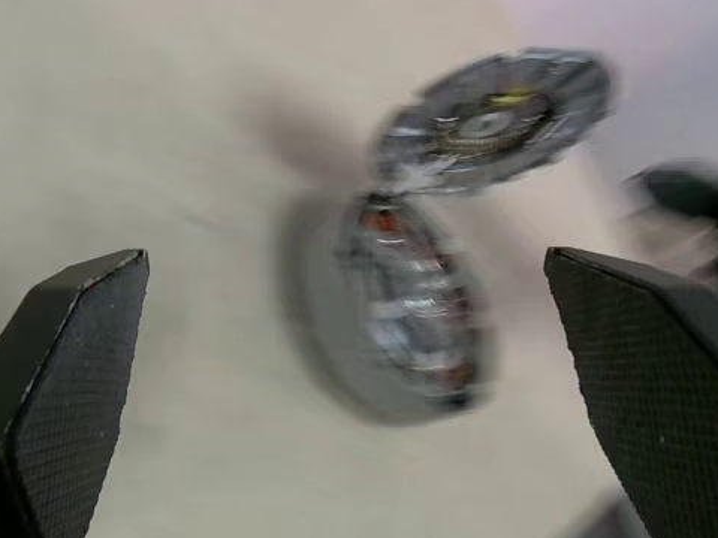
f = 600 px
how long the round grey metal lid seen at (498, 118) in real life approximately 0.089 m
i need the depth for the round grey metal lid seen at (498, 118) approximately 0.222 m
